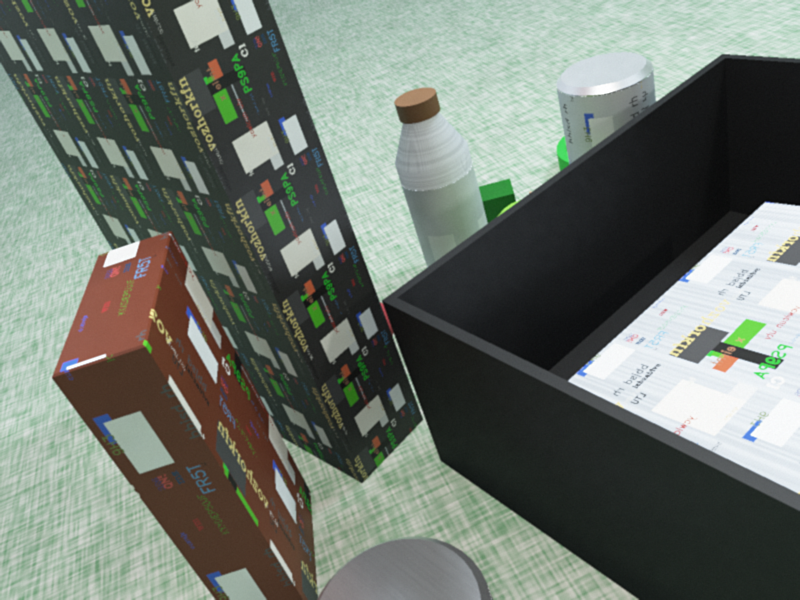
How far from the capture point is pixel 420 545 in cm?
34.8

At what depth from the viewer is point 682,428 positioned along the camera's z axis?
32.3cm

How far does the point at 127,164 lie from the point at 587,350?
293mm

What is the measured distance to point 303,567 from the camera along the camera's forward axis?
373 mm

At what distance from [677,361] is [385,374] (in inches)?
6.29

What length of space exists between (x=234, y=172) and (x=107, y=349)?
0.100m

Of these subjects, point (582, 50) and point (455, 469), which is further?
point (582, 50)

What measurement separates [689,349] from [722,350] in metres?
0.015

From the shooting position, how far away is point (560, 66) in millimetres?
876

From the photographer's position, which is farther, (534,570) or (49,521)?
(49,521)

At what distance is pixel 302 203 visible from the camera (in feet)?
1.173

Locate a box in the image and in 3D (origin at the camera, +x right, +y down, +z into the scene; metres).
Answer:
[188, 424], at (-0.082, 0.048, 0.286)

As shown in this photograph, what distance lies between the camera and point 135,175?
0.385 meters

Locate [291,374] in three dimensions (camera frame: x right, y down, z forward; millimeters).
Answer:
(-60, 41, 406)

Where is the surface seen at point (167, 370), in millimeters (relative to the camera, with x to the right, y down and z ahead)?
(-87, 26, 277)

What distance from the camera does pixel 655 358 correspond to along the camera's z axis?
0.367 meters

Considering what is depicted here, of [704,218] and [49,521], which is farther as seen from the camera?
[704,218]

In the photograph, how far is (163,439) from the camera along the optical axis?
288mm
